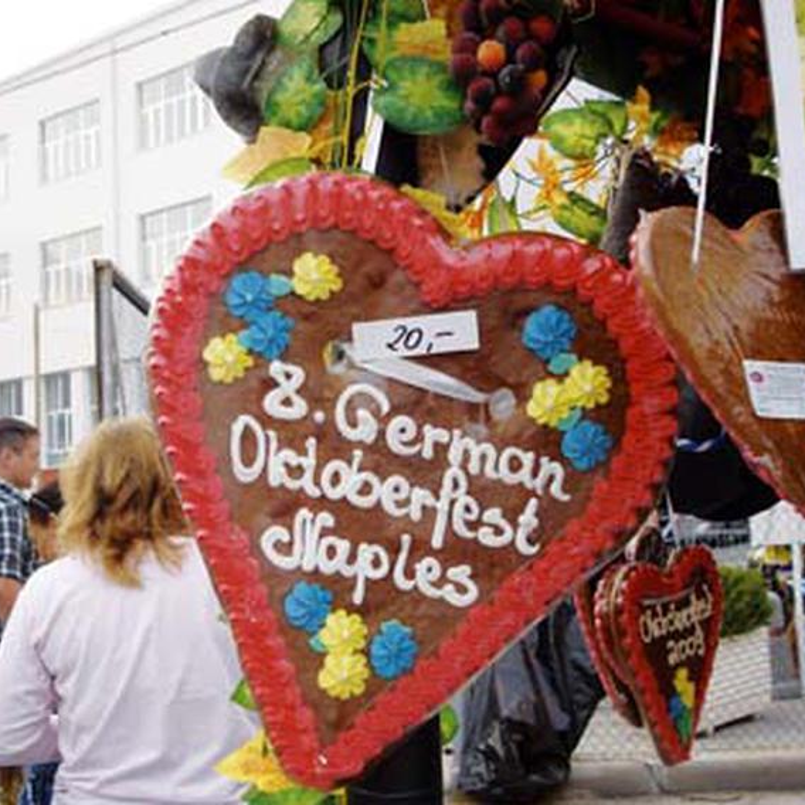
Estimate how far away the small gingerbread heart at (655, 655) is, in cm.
212.3
